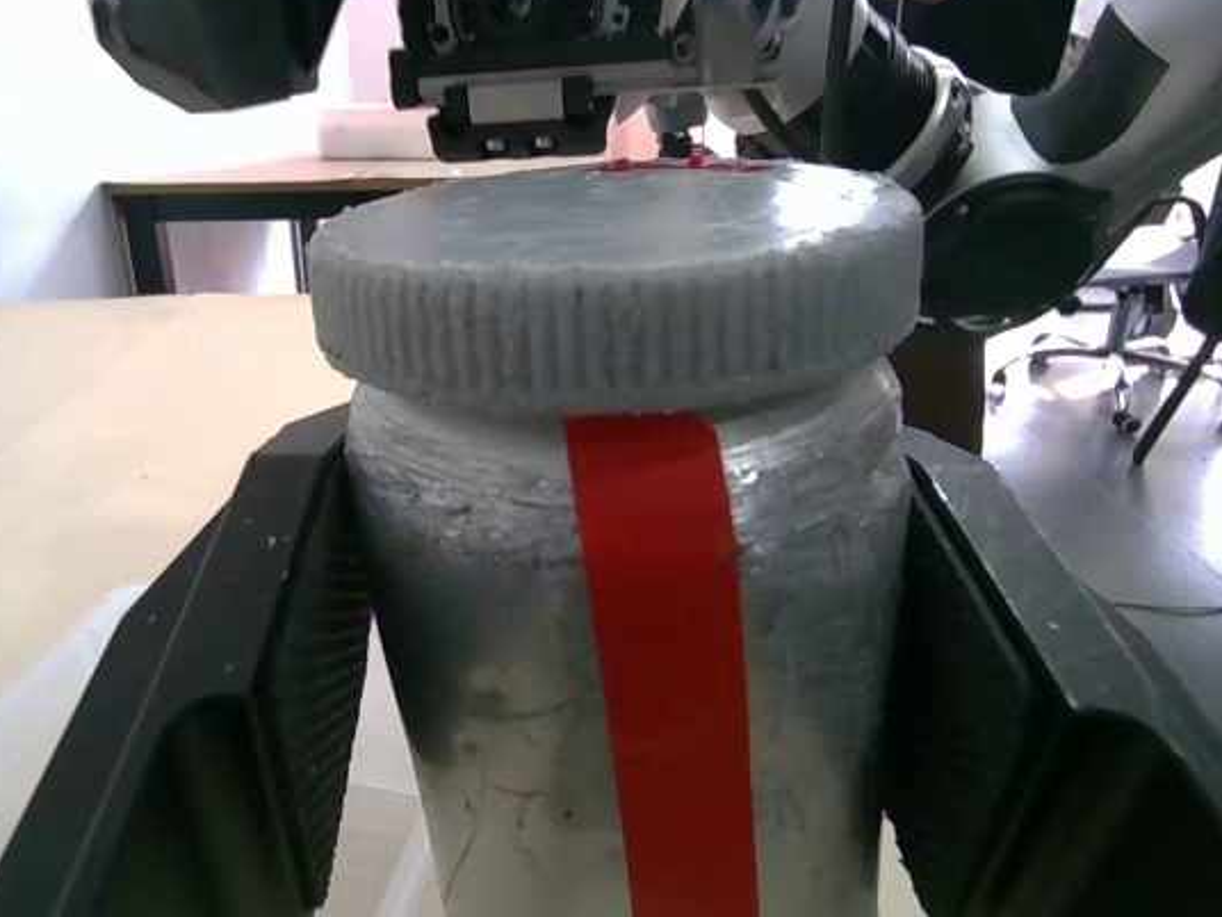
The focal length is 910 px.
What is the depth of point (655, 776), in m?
0.067
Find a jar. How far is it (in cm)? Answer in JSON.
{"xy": [634, 687], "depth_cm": 6.5}
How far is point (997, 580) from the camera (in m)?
0.064
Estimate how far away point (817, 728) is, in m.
0.070
